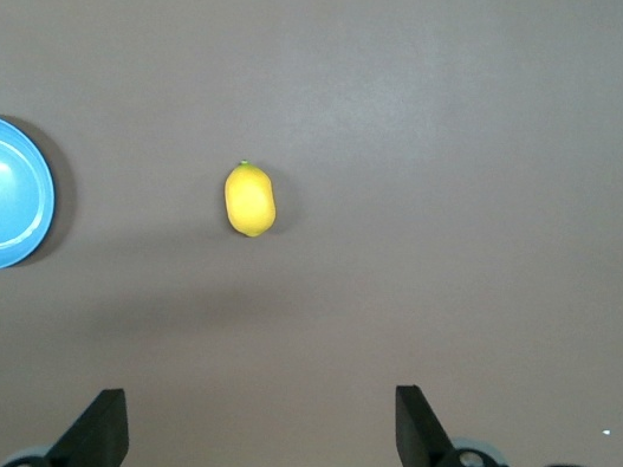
- how far do I still have to push forward to be even with the lemon
A) 965mm
B) 378mm
C) 604mm
- B
- Test item: indicate whether the lemon is located left or right of the gripper.
A) right
B) left
- B
- In the gripper's own coordinates, how far up or down is the lemon from its approach axis?
A) 36mm down
B) 36mm up
- B
